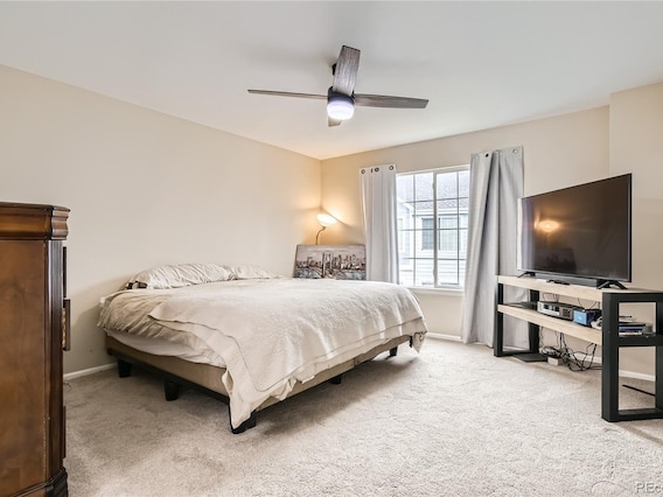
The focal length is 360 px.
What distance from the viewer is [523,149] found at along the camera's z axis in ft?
12.3

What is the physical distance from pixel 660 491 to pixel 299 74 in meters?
3.15

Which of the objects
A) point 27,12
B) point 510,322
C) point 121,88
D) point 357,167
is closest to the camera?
point 27,12

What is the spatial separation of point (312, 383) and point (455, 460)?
0.97 metres

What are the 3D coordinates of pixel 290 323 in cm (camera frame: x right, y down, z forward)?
(-25, 45, 215)

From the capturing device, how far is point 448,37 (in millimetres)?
2254

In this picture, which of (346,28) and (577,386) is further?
(577,386)

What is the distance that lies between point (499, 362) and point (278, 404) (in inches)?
83.8

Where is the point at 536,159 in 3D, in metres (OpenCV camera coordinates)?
(2.13, -0.93, 3.68)

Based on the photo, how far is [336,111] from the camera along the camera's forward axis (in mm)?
2529

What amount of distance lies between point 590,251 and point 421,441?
1883mm

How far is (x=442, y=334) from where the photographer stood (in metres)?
4.30

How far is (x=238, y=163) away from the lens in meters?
4.31

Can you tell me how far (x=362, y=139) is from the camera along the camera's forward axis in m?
4.43

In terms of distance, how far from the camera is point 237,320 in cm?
206

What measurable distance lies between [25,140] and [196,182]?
1.43 meters

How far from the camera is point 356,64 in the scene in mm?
2191

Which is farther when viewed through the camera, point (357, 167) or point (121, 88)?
point (357, 167)

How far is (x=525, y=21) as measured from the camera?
2.08 m

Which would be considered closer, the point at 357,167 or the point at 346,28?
the point at 346,28

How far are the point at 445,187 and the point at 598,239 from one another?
206cm

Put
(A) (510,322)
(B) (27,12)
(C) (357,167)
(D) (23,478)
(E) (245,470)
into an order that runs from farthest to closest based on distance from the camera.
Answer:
(C) (357,167) → (A) (510,322) → (B) (27,12) → (E) (245,470) → (D) (23,478)

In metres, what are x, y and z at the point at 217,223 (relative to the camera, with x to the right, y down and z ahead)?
(-1.29, -0.28, 4.07)
